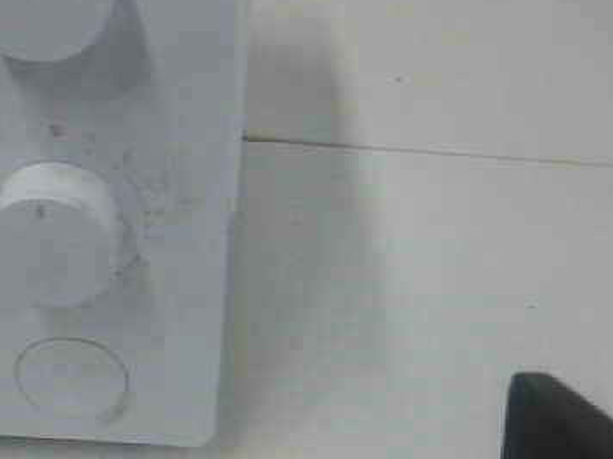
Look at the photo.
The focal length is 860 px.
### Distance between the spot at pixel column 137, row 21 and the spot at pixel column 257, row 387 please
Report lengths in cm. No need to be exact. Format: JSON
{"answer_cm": 18}

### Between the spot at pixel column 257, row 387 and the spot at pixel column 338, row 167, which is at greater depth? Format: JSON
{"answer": "spot at pixel column 338, row 167"}

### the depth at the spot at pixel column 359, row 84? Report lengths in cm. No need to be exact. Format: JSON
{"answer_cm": 61}

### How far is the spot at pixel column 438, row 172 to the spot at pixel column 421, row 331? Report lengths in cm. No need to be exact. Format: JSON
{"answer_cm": 15}

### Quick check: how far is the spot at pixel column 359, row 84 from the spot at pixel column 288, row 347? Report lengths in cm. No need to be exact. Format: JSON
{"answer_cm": 28}

